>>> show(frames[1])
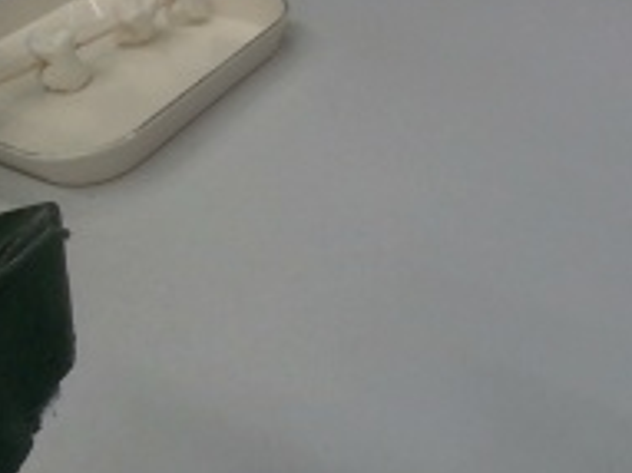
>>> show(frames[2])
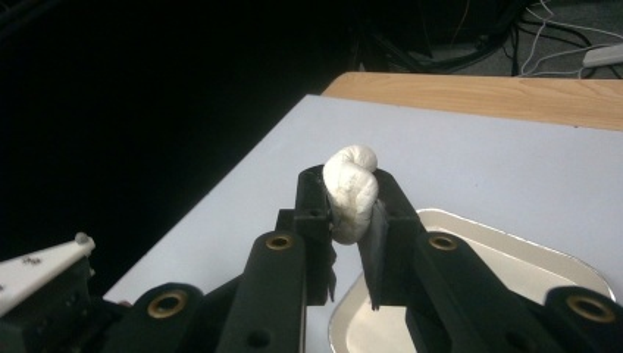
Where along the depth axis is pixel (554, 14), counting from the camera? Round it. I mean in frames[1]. 34 cm
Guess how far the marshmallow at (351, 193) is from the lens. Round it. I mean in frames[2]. 9 cm
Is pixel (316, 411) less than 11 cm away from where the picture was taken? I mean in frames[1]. Nope
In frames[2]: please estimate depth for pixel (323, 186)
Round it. 10 cm
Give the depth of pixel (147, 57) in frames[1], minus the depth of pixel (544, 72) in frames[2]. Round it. -80 cm
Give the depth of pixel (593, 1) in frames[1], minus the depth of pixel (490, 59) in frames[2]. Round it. -97 cm
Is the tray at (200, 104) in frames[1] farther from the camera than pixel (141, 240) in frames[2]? Nope
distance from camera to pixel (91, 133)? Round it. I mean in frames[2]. 73 cm
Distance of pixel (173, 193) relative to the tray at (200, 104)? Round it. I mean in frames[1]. 5 cm
